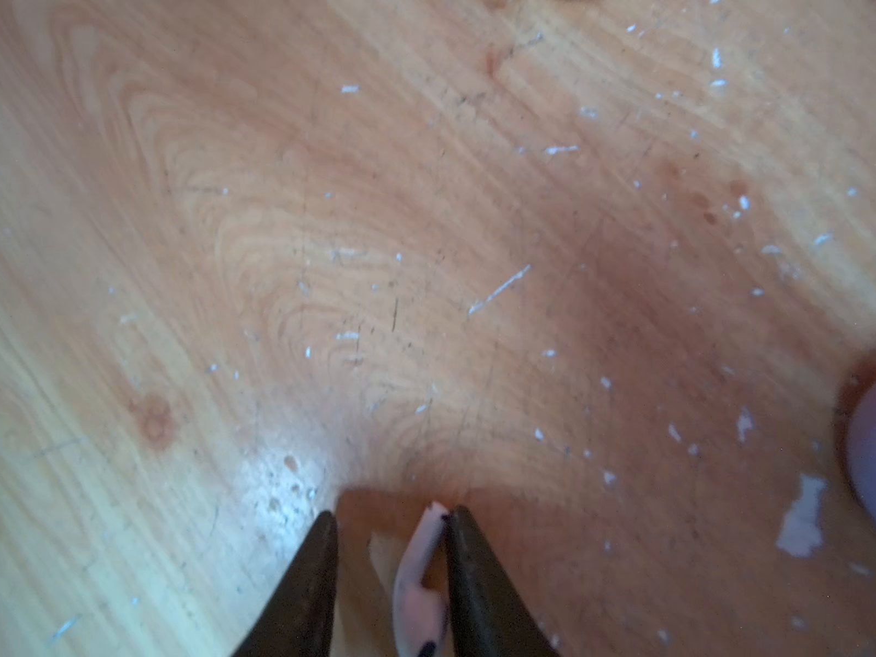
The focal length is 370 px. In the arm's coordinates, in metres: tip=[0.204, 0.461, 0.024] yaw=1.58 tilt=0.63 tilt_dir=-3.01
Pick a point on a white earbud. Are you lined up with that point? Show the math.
White earbud: at (421, 569)
Spot straight below the gripper: (391, 520)
Gap right in the picture ≈ 0.008 m
Gap up in the picture ≈ -0.011 m
Picture right, in the arm's axes = (cos(yaw), sin(yaw)) = (cos(1.58), sin(1.58)) = (-0.009, 1.000)
Picture up, in the arm's axes = (-sin(yaw), cos(yaw)) = (-1.000, -0.009)
Move = gap right × picture right + gap up × picture up = 0.008 × (-0.009, 1.000) + (-0.011) × (-1.000, -0.009) = (0.011, 0.008) m
New position = tip + move = (0.204, 0.461) + (0.011, 0.008) = (0.215, 0.469) m
Length of the move = √(0.011² + 0.008²) = 0.014 m
Lined up (within 0.02 m)? 0.014 < 0.02, so yes
